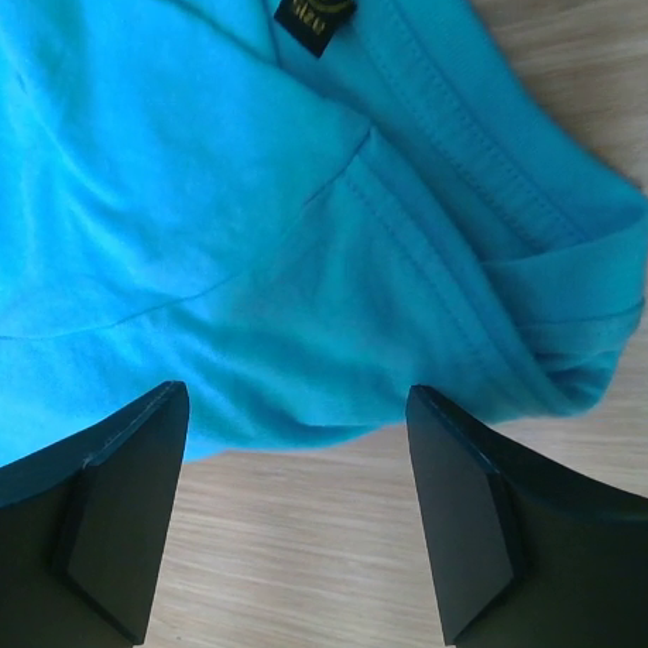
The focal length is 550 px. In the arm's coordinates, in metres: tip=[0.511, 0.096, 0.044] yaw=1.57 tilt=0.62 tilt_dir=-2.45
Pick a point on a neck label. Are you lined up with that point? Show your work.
Neck label: at (316, 16)
Going straight down, the gripper lands at: (308, 379)
Gap right in the picture ~ 0.001 m
Gap up in the picture ~ 0.091 m
Picture right, in the arm's axes = (cos(yaw), sin(yaw)) = (cos(1.57), sin(1.57)) = (0.001, 1.000)
Picture up, in the arm's axes = (-sin(yaw), cos(yaw)) = (-1.000, 0.001)
Move = gap right * picture right + gap up * picture up = 0.001 * (0.001, 1.000) + 0.091 * (-1.000, 0.001) = (-0.091, 0.001) m
Target = tip + move = (0.511, 0.096) + (-0.091, 0.001) = (0.420, 0.097) m
Distance to move = sqrt((-0.091)**2 + 0.001**2) = 0.091 m
Lined up (within 0.02 m)? 0.091 >= 0.02, so no
